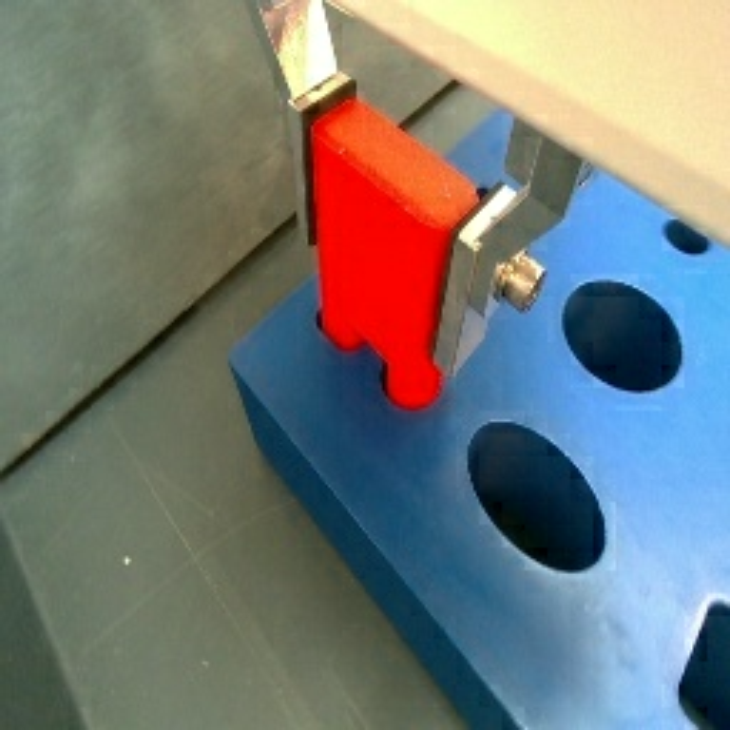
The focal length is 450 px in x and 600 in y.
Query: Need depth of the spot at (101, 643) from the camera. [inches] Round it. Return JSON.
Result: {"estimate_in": 7}
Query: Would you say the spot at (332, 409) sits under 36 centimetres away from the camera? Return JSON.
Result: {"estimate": true}
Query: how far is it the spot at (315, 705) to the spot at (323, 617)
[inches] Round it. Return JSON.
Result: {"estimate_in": 1}
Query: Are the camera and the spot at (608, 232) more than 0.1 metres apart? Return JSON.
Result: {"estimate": true}
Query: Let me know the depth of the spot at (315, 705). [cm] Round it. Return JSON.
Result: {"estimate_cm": 16}
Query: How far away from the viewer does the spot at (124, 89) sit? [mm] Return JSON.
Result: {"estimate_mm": 237}
